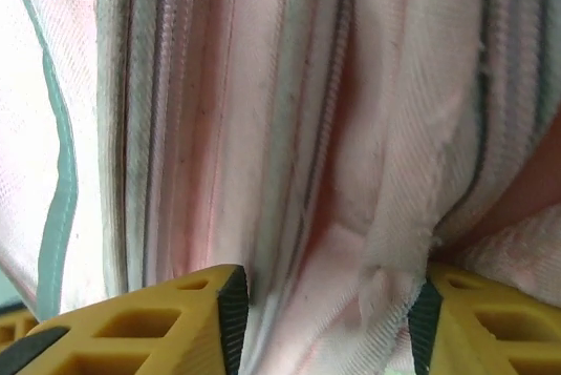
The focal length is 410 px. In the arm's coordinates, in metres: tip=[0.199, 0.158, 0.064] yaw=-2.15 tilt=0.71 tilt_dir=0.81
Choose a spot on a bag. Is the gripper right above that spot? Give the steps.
Bag: at (294, 82)
Where the gripper would land: (328, 282)
Offset right in the picture ≈ -0.005 m
Offset up in the picture ≈ 0.046 m
Picture right, in the arm's axes = (cos(yaw), sin(yaw)) = (cos(-2.15), sin(-2.15)) = (-0.547, -0.837)
Picture up, in the arm's axes = (-sin(yaw), cos(yaw)) = (0.837, -0.547)
Move = offset right × picture right + offset up × picture up = -0.005 × (-0.547, -0.837) + 0.046 × (0.837, -0.547) = (0.041, -0.021) m
Goal = tip + move = (0.199, 0.158) + (0.041, -0.021) = (0.240, 0.137) m
Distance to move = √(0.041² + (-0.021)²) = 0.046 m
Lined up (within 0.02 m)? 0.046 ≥ 0.02, so no
